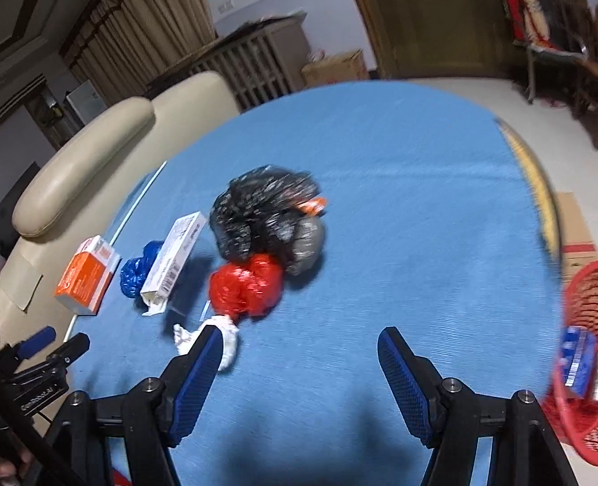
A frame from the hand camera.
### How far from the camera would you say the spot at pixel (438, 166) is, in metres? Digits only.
0.299

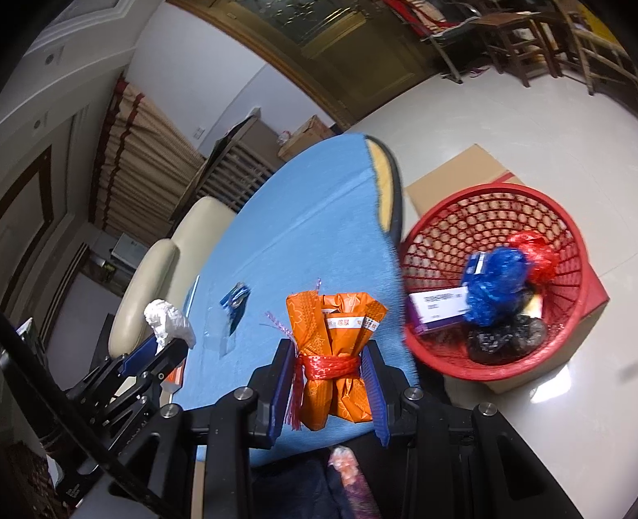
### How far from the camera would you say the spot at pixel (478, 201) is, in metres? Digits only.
0.284

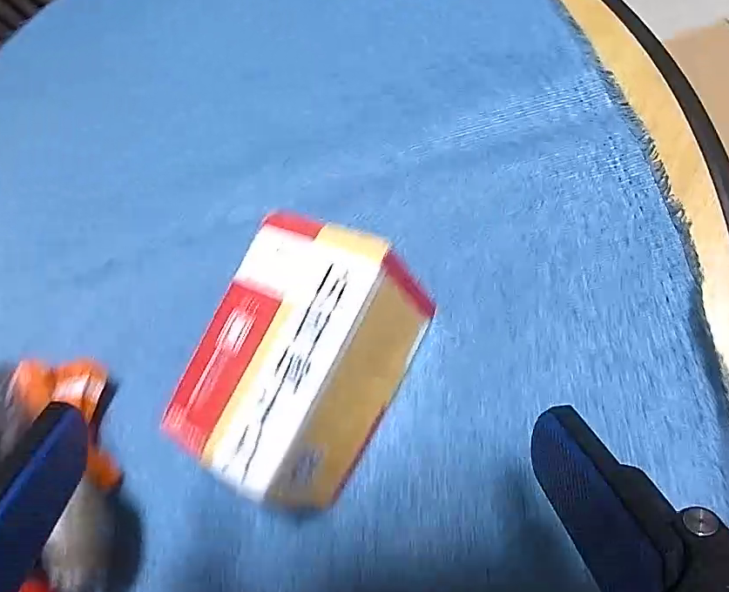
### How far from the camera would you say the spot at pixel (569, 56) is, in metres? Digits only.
0.232

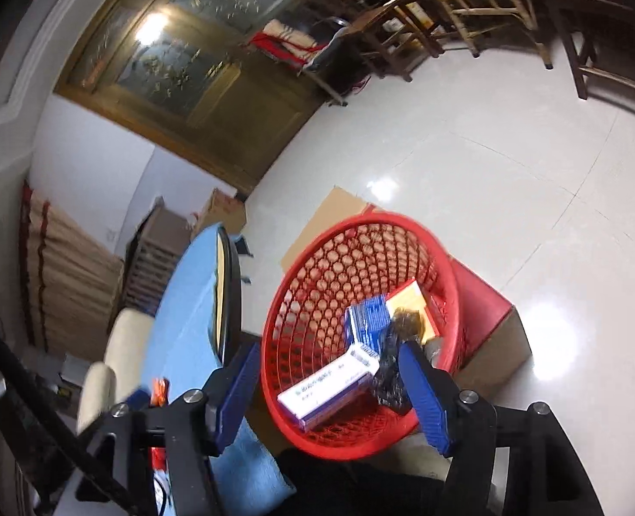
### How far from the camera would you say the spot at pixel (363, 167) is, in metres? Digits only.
1.380

